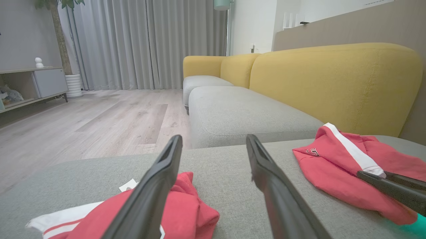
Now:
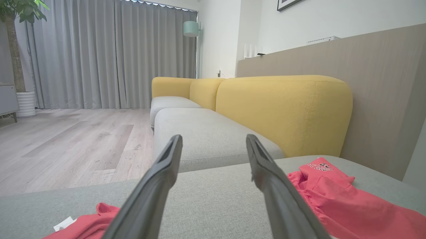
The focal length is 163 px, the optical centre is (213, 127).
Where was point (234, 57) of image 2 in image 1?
[271, 29]
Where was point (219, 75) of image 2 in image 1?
[252, 50]
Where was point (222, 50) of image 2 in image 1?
[257, 22]
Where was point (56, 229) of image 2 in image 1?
[122, 189]
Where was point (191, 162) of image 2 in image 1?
[233, 137]
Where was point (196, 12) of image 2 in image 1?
out of view
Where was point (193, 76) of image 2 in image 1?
[224, 53]
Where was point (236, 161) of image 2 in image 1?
[280, 138]
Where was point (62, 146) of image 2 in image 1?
[107, 123]
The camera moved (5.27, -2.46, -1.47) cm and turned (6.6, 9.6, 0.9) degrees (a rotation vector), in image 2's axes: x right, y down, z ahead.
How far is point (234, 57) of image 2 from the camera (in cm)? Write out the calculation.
Same point in image 1: (271, 29)
Lens distortion: small
Without the rotation = (271, 29) rotated by (-6.6, -9.6, -0.9) degrees = (238, 56)
Shift in x = 238 - 234 = 4 px, too small to triangulate
Depth ≈ 191.5 cm
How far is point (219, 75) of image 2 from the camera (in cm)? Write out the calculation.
Same point in image 1: (252, 50)
Lens distortion: small
Without the rotation = (252, 50) rotated by (-6.6, -9.6, -0.9) degrees = (222, 73)
Shift in x = 222 - 219 = 3 px, too small to triangulate
Depth ≈ 236.1 cm
